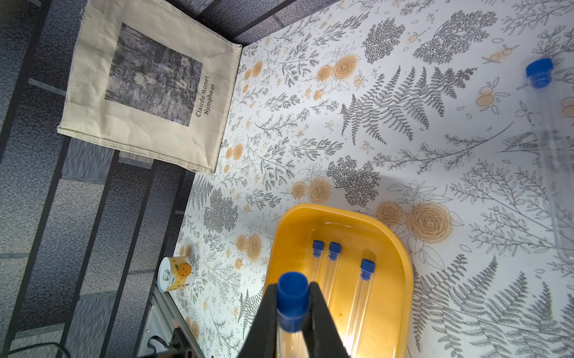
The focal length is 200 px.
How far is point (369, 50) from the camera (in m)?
0.308
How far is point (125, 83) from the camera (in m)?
0.440
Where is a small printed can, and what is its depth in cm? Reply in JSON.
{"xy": [178, 269], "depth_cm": 48.3}
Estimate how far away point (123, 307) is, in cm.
60.8
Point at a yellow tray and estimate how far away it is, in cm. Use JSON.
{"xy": [309, 221], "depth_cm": 28.4}
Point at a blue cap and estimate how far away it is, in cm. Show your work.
Position in the image: (291, 284)
Edge pixels: (277, 302), (308, 302)
Span in pixels = 308 − 277 = 31 px
Physical span ≈ 1.3 cm
Depth = focal length × physical span ÷ span in pixels = 200 × 1.3 ÷ 31 = 8.4 cm
